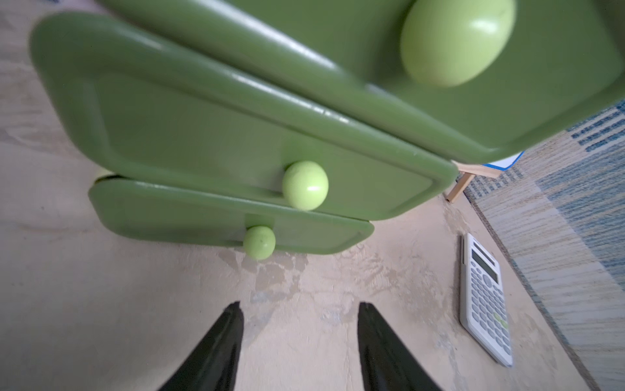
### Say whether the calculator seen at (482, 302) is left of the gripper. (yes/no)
No

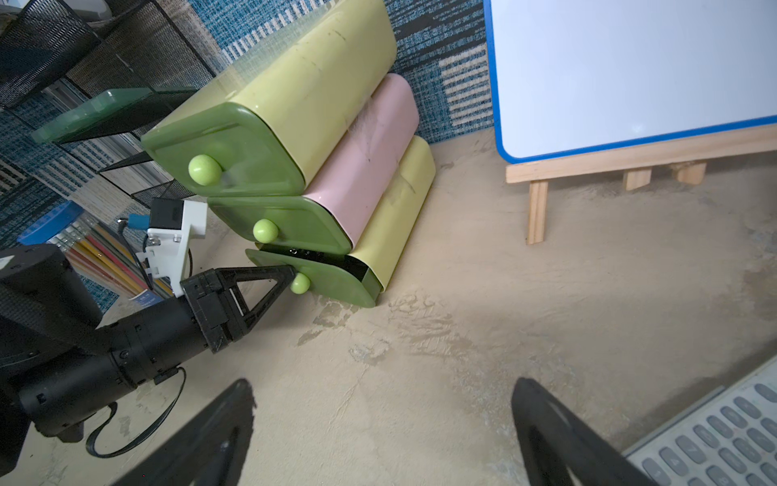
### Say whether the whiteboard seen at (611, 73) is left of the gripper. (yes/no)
No

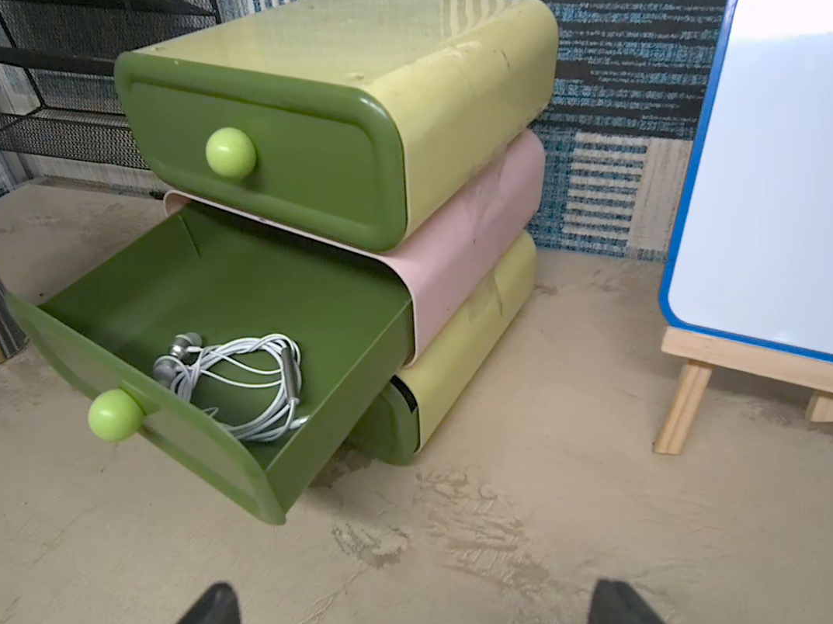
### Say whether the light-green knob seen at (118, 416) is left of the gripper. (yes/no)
Yes

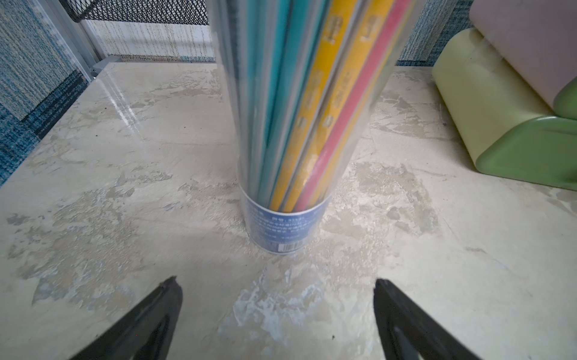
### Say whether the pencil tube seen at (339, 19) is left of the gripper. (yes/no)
No

